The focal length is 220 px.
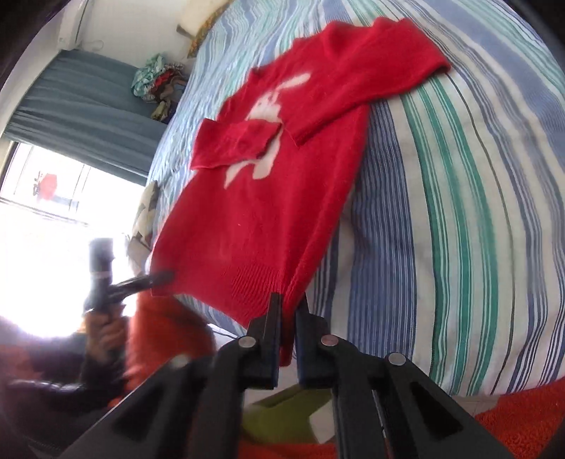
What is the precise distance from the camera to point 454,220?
0.342ft

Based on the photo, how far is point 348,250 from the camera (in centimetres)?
15.7

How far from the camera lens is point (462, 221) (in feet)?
0.329

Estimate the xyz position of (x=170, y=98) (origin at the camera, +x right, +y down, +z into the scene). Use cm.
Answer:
(-119.2, -149.4, 165.8)

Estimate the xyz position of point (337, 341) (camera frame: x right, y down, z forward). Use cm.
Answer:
(2.1, 4.0, 7.9)

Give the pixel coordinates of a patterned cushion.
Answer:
[145, 215]

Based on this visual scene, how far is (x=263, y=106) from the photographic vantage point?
0.299m

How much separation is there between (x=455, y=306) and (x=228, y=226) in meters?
0.242

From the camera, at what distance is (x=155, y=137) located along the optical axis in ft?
5.180

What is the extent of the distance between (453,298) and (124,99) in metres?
2.642

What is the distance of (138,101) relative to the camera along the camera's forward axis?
1.526m

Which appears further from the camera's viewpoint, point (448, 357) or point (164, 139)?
point (164, 139)

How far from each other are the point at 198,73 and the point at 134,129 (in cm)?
90.0

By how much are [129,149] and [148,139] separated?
20.1cm

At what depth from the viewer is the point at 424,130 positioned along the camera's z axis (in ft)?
0.410

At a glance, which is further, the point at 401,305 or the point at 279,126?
the point at 279,126

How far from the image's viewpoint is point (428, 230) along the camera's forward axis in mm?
117

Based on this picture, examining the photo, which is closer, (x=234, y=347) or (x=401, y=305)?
(x=234, y=347)
